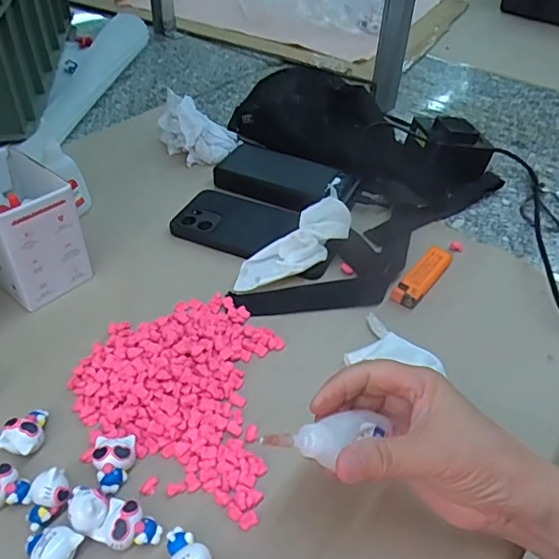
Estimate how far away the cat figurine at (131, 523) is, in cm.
30.4
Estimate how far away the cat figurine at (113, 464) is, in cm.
33.3
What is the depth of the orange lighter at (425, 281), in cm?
47.5
